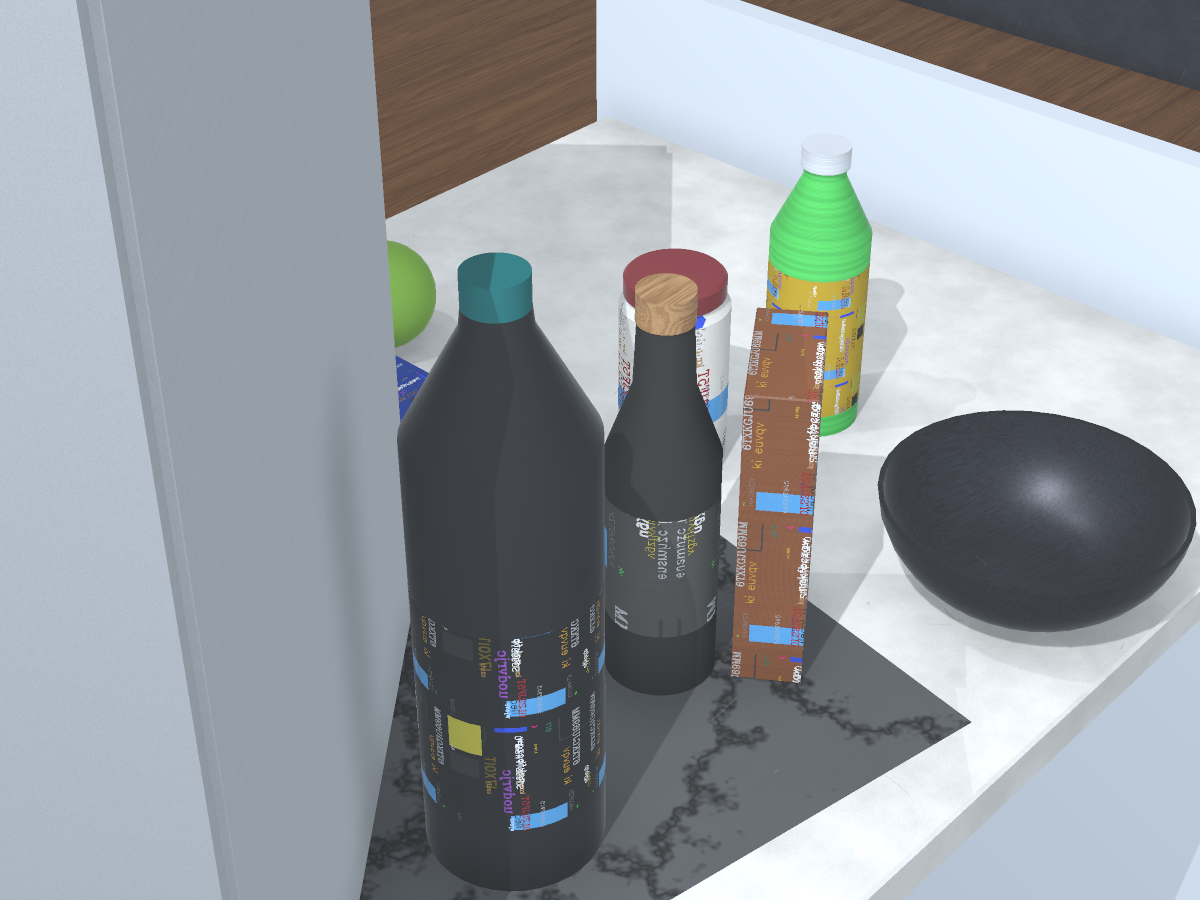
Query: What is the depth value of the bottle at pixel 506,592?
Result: approximately 827 mm
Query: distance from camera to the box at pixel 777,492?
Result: approximately 982 mm
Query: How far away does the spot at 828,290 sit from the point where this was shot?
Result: approximately 1183 mm
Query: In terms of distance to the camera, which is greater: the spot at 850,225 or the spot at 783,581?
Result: the spot at 850,225
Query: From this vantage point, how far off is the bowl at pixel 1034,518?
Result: approximately 1157 mm
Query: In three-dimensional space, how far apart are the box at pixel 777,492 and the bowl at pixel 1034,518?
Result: approximately 243 mm
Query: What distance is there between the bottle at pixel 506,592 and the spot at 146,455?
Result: approximately 299 mm
